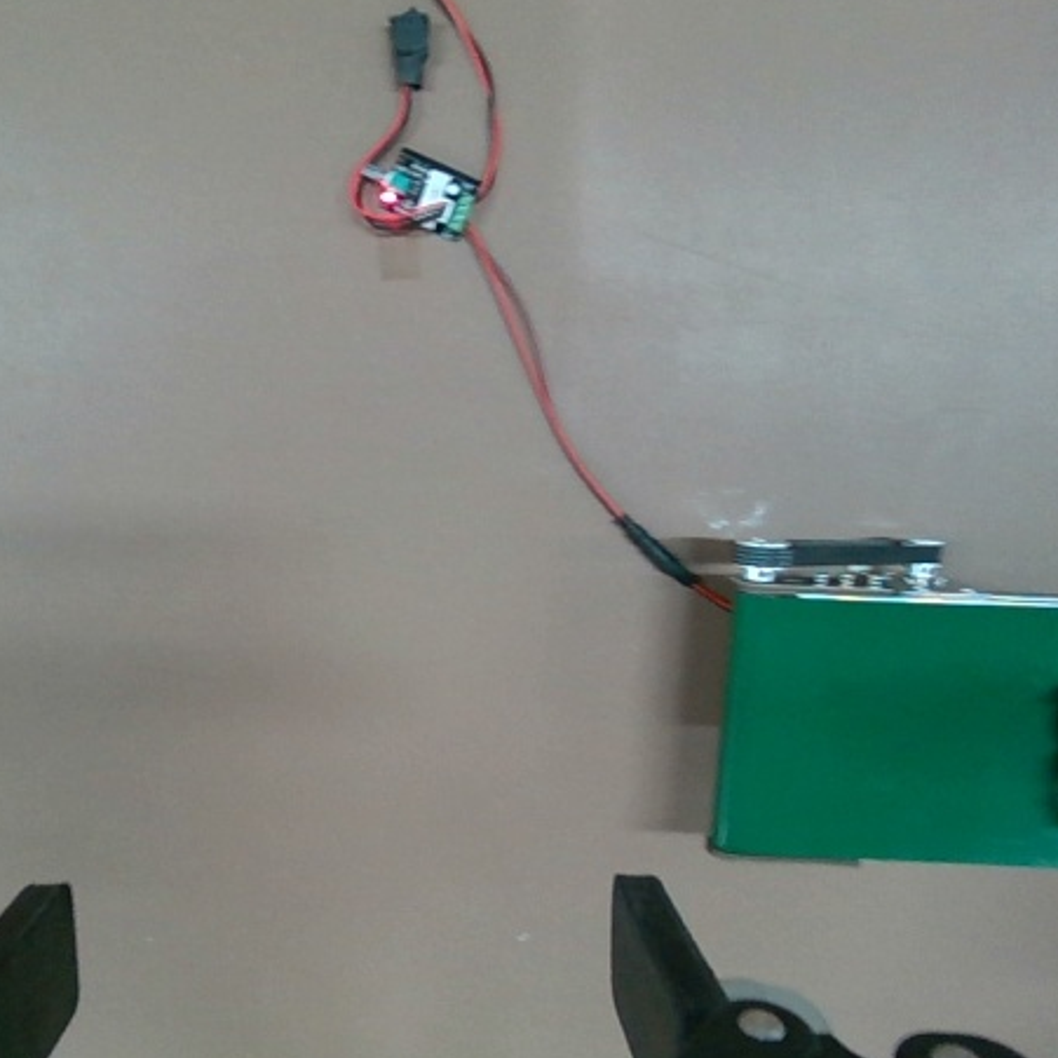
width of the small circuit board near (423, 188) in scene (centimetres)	3
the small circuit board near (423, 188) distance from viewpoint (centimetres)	50
